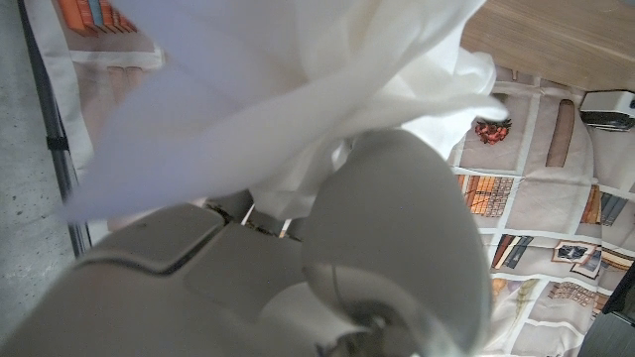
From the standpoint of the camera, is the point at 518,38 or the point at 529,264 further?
the point at 529,264

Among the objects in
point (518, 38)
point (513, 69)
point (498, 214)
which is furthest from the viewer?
point (498, 214)

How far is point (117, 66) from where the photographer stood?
1.415ft

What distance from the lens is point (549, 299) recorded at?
0.71 metres

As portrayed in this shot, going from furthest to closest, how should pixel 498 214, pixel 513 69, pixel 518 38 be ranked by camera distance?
1. pixel 498 214
2. pixel 513 69
3. pixel 518 38

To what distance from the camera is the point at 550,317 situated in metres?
0.74

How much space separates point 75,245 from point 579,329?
59.99 inches

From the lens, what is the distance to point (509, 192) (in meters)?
0.60

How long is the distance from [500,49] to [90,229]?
977 millimetres

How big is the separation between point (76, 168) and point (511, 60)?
0.98m

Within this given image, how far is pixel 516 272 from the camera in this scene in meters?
0.67

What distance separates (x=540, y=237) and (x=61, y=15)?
3.971 ft

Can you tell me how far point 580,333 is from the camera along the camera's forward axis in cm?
75.9

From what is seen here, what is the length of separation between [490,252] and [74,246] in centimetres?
109.9

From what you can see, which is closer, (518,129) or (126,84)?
(126,84)

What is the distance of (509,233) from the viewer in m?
0.64

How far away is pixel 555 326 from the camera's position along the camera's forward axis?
0.75 m

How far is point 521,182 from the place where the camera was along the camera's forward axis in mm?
599

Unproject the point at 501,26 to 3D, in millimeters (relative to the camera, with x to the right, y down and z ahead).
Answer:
(300, -246, 367)

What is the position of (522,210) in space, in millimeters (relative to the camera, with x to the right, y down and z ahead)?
(565, 63, 620)

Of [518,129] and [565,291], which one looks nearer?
[518,129]

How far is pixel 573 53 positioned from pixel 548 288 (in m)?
0.66

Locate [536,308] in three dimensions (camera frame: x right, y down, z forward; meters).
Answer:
(0.705, 0.372, 0.724)
